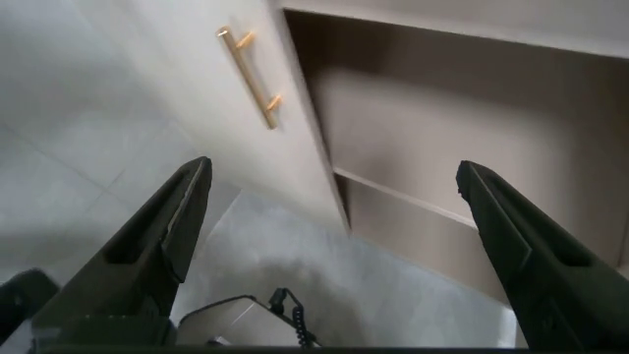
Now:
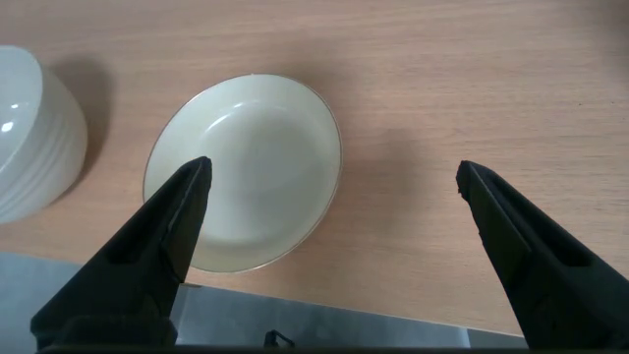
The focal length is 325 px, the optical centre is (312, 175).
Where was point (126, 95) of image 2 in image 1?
out of view
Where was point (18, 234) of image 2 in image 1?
out of view
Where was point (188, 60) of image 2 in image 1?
out of view
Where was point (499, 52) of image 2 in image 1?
out of view
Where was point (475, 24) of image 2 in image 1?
out of view
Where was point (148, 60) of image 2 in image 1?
out of view
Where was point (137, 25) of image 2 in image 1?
out of view
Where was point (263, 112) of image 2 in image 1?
out of view
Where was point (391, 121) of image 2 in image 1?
out of view
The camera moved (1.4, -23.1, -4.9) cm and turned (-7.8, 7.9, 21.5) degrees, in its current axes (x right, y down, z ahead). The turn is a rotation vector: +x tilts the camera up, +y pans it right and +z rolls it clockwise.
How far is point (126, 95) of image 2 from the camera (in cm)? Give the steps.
In image 1: out of view, so can't triangulate
Depth ~ 29.2 cm
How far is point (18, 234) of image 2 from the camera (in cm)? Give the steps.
In image 1: out of view, so can't triangulate
Depth ~ 27.6 cm
